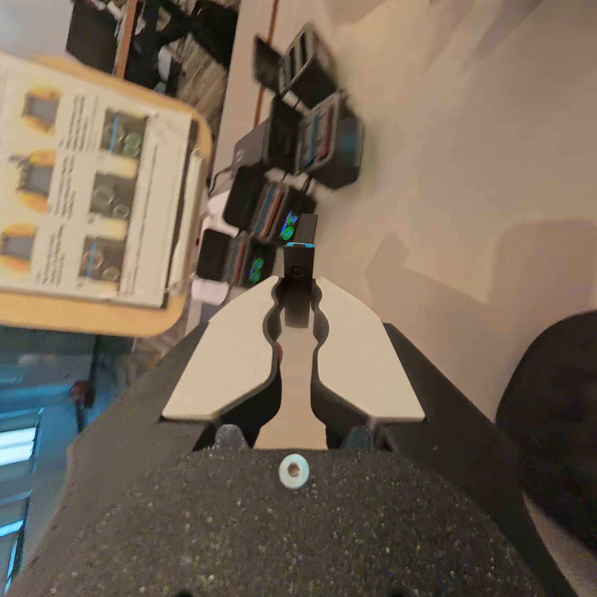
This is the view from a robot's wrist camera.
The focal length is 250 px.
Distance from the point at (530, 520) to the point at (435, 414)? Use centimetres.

2.3 cm

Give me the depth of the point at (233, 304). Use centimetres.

10.4 cm

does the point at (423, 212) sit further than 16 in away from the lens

no

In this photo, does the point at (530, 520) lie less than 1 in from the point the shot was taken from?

no

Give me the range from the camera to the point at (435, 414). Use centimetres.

6.4 cm

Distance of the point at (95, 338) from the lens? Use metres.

4.815 m

